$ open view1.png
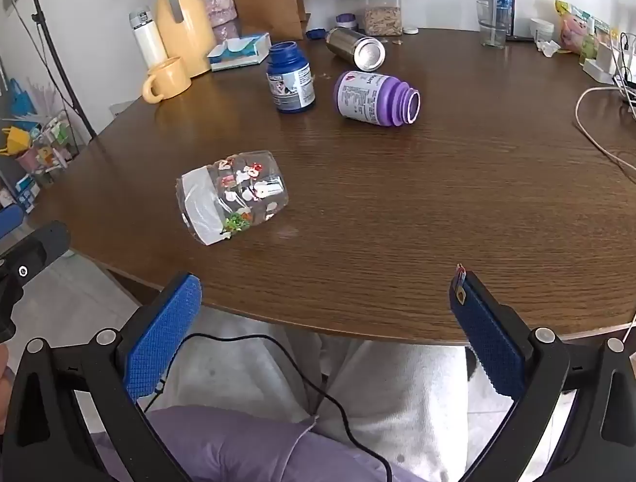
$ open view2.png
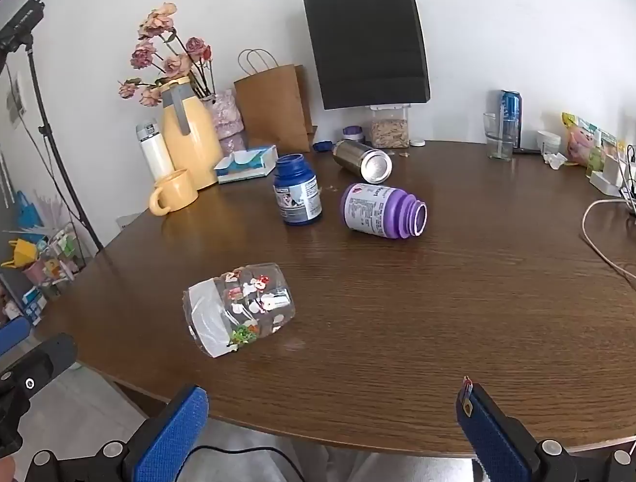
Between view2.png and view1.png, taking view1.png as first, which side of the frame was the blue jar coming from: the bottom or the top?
the top

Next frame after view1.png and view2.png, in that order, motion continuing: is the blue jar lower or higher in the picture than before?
lower

